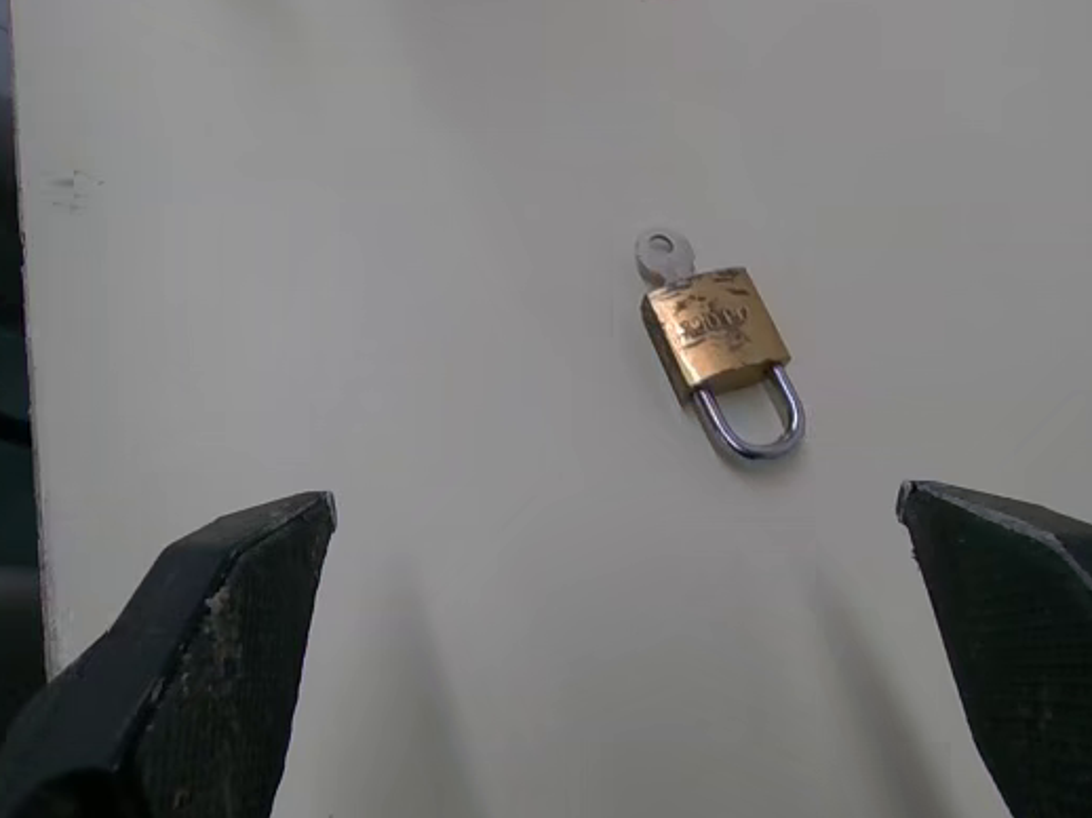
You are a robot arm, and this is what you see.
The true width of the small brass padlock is 0.024 m.
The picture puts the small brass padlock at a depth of 0.165 m.
